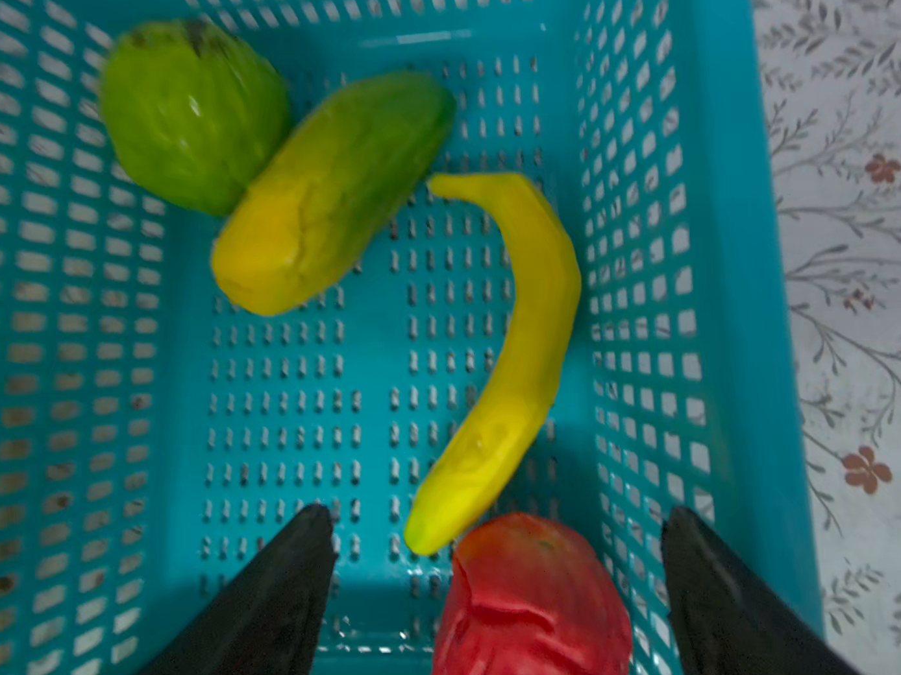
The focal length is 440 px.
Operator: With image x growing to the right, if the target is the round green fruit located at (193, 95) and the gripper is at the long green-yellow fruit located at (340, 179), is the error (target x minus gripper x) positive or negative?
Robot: Negative.
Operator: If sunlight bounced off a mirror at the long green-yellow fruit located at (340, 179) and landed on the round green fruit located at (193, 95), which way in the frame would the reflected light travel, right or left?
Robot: Left.
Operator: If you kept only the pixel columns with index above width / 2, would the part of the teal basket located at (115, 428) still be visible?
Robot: No.
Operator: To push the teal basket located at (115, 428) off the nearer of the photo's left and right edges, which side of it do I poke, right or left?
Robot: Right.
